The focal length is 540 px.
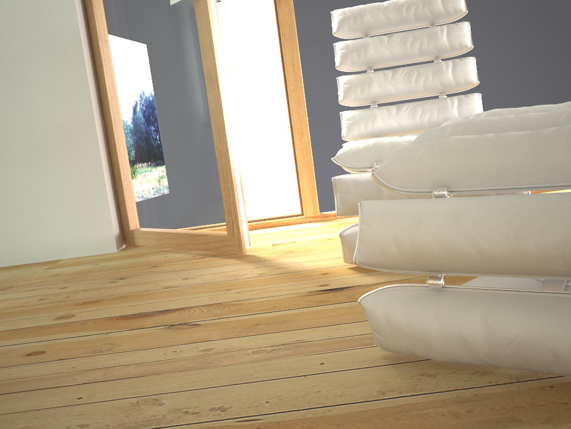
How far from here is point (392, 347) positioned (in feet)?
3.20

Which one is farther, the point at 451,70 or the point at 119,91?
the point at 119,91

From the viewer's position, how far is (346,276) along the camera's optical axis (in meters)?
1.64

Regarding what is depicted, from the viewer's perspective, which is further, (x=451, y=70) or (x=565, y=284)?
(x=451, y=70)

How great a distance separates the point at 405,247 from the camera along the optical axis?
0.90 meters

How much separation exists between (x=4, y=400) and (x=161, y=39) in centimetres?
160

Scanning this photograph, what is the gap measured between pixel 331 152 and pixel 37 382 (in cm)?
188

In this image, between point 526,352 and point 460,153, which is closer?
point 526,352

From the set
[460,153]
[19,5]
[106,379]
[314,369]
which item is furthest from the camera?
[19,5]

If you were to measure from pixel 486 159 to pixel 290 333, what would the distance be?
1.90 ft

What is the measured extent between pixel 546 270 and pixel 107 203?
2.22 meters

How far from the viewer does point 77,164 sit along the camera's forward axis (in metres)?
2.60

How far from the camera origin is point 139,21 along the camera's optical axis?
2331mm

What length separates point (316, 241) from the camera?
2246 millimetres

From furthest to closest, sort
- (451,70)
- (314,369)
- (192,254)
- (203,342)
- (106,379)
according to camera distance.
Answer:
(192,254), (451,70), (203,342), (106,379), (314,369)

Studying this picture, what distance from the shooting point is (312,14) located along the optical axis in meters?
2.64

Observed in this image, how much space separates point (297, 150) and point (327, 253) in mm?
868

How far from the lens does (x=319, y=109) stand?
2708 millimetres

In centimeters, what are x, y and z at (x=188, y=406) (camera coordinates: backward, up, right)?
(-94, -33, -17)

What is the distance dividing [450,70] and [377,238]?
4.75 feet

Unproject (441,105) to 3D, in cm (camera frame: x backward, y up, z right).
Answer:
(-212, 43, 62)

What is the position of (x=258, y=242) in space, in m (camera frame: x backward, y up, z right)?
(-2.39, -0.12, -0.12)

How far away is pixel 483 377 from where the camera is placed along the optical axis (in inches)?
35.4
